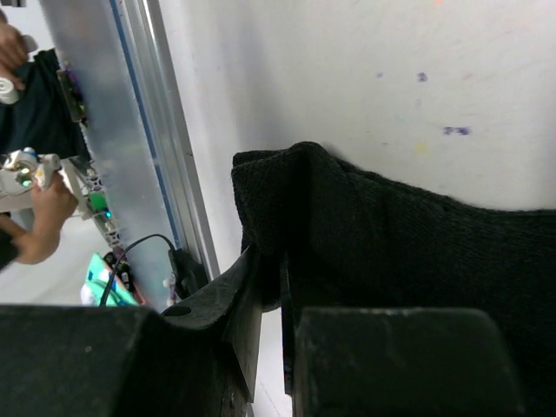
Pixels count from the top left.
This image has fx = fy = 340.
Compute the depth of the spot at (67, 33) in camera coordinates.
Around 46.5 cm
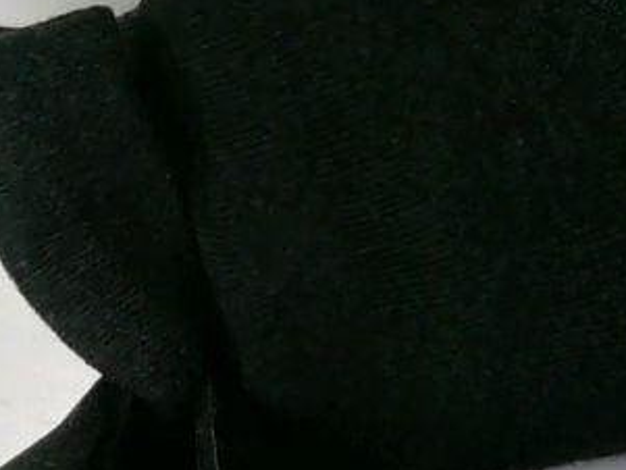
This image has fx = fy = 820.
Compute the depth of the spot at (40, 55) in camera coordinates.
Around 11.7 cm
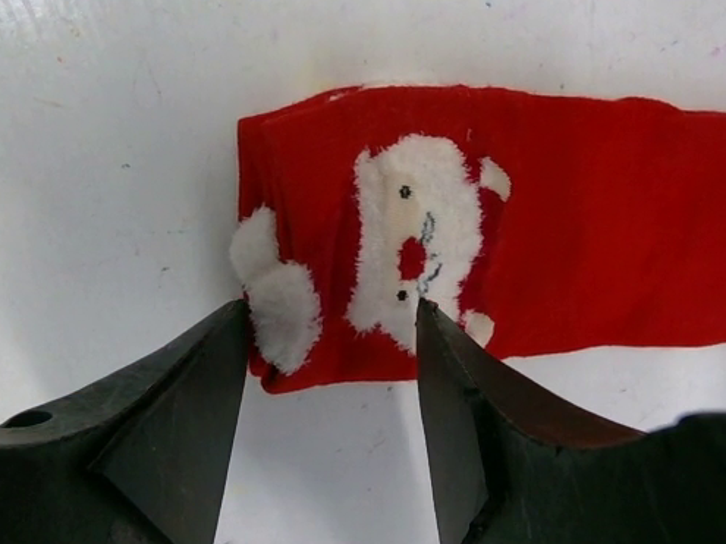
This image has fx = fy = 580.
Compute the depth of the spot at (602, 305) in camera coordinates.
Around 17.6 cm
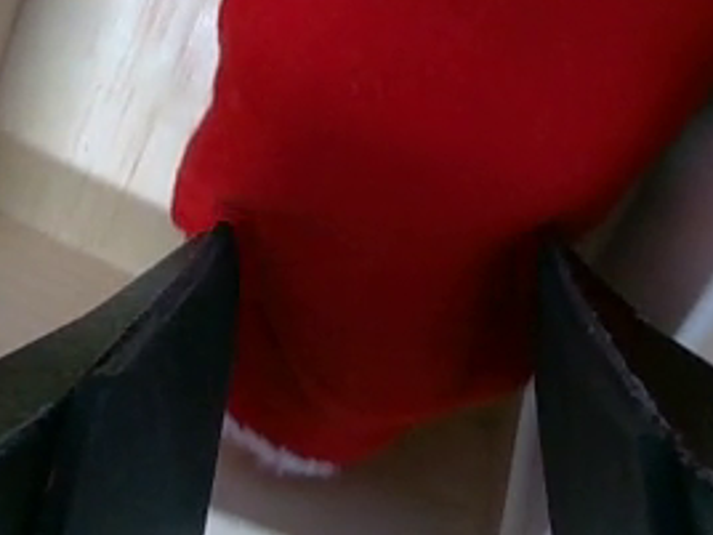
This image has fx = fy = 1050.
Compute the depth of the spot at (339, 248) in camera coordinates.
Around 14.0 cm
